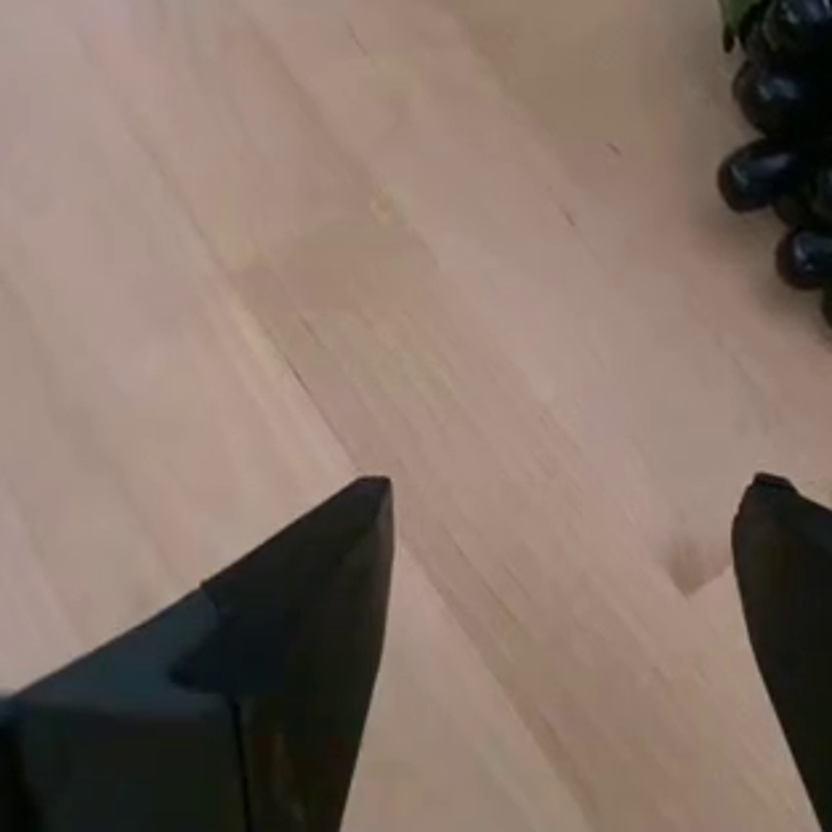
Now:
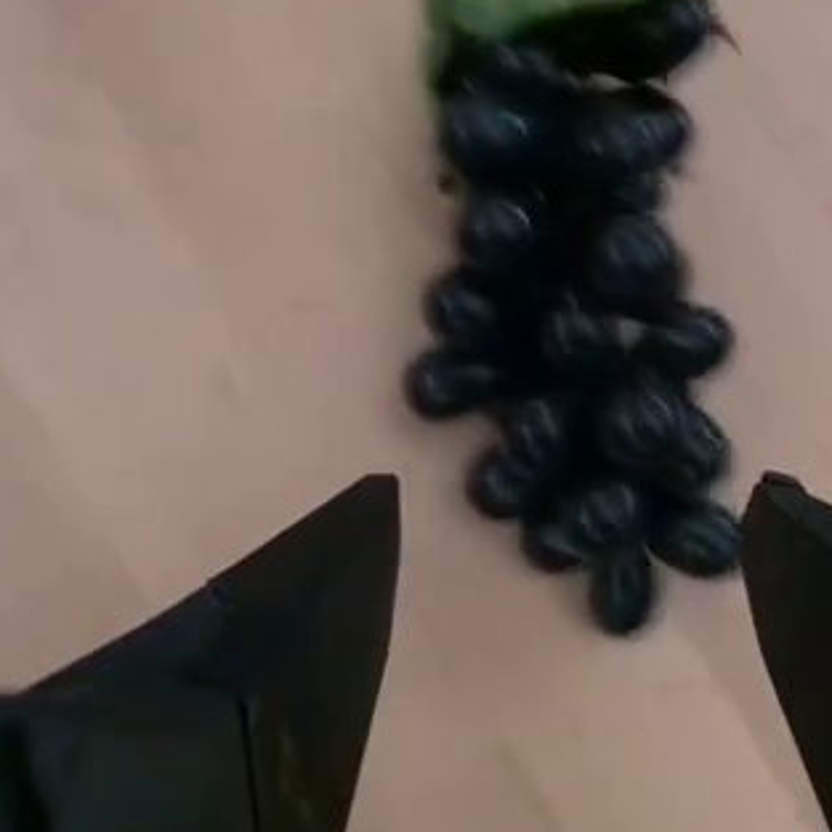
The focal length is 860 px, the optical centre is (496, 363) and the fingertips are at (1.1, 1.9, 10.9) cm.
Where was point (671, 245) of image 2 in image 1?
out of view
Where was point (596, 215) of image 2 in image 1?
out of view
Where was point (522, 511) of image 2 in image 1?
[829, 279]
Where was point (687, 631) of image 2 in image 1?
out of view
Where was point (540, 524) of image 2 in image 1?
out of view
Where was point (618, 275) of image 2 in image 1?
out of view
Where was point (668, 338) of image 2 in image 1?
out of view
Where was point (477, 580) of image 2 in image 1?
[788, 361]
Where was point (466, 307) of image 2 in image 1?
[780, 91]
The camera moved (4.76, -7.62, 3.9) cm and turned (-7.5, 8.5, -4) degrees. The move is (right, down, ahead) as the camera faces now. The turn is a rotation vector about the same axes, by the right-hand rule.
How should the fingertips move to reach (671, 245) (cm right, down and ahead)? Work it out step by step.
Same point in image 1: out of view, so can't triangulate
Estimated depth ≈ 14.9 cm
Right of the camera = (x - centre x) * depth / focal length = (671 - 496) * 14.9 / 860 = 3.0 cm
Down from the camera = (y - centre y) * depth / focal length = (245 - 363) * 14.9 / 860 = -2.0 cm
From the fingertips = (right, down, depth) - fingertips = (3.0, -2.0, 14.9) - (1.1, 1.9, 10.9) = (1.9, -3.9, 4.0) cm
Would closing now pinch that exact spot? no
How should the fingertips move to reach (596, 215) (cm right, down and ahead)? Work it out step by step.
Same point in image 1: out of view, so can't triangulate
Estimated depth ≈ 15.3 cm
Right of the camera = (x - centre x) * depth / focal length = (596 - 496) * 15.3 / 860 = 1.8 cm
Down from the camera = (y - centre y) * depth / focal length = (215 - 363) * 15.3 / 860 = -2.6 cm
From the fingertips = (right, down, depth) - fingertips = (1.8, -2.6, 15.3) - (1.1, 1.9, 10.9) = (0.7, -4.5, 4.4) cm
Would closing now pinch that exact spot? no
